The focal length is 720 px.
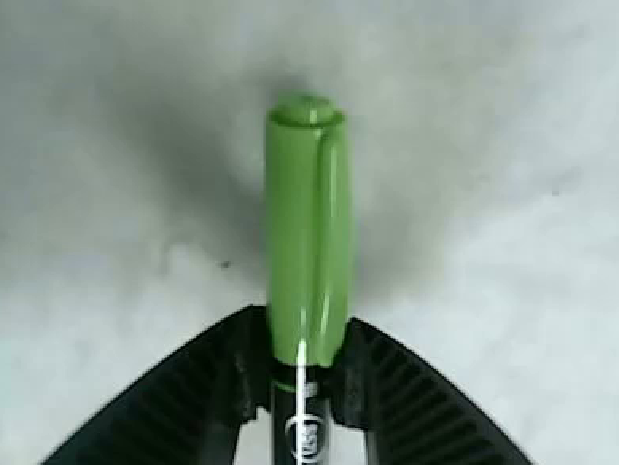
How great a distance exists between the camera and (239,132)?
0.377 ft

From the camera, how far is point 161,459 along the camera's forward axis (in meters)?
0.096

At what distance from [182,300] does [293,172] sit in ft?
0.129

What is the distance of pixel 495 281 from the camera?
0.123 meters

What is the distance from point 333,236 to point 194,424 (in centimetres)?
3.6

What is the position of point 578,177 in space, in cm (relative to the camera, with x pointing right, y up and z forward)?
(4.2, 0.9, 11.0)

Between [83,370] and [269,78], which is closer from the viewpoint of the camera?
[269,78]

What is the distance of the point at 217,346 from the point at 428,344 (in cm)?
4.1

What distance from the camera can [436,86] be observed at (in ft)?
0.346

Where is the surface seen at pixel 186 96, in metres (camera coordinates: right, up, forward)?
(-0.019, 0.021, 0.112)

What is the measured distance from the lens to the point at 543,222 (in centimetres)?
11.5

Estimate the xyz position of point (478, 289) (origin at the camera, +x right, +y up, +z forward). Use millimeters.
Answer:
(29, -10, 124)

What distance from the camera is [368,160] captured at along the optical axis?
114 millimetres

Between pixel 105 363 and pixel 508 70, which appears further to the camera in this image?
pixel 105 363

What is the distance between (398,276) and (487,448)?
0.120ft

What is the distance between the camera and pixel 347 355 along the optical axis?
11.8cm

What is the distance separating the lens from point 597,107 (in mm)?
104

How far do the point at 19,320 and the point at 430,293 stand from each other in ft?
0.267

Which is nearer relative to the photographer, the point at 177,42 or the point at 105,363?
the point at 177,42

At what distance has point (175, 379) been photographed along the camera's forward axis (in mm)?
110
